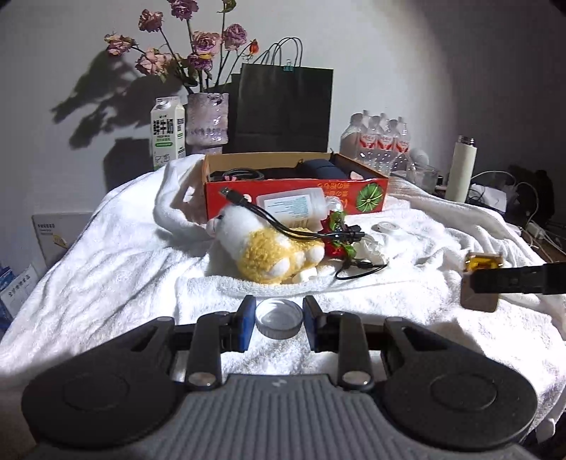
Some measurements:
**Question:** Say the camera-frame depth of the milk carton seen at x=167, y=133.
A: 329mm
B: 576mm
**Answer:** B

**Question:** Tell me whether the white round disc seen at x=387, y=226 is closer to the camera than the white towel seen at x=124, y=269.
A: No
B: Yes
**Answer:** A

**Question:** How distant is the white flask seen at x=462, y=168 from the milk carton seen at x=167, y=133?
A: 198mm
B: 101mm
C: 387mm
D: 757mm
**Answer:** D

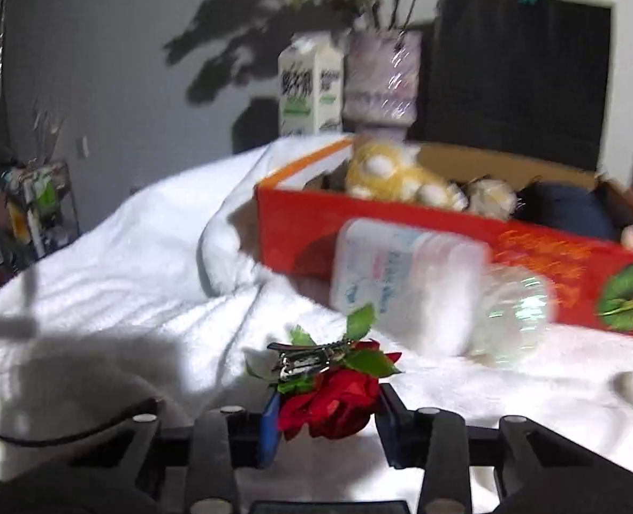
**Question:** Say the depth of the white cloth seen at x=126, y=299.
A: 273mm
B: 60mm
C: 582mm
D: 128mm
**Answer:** A

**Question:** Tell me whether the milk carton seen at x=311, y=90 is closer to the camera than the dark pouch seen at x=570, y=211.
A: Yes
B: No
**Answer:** B

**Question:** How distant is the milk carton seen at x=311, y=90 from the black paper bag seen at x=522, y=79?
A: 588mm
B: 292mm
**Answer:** B

